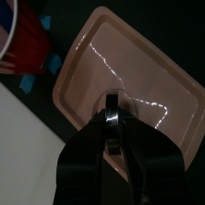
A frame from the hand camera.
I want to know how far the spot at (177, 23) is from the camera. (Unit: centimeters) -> Around 21.4 centimeters.
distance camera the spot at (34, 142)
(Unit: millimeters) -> Around 251 millimeters.
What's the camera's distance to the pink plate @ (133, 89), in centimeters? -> Around 22.2 centimeters.
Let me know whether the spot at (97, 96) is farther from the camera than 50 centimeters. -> No.
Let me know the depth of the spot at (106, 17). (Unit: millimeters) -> Around 231 millimeters.
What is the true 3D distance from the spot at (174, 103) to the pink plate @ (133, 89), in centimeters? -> Around 6.1 centimeters.
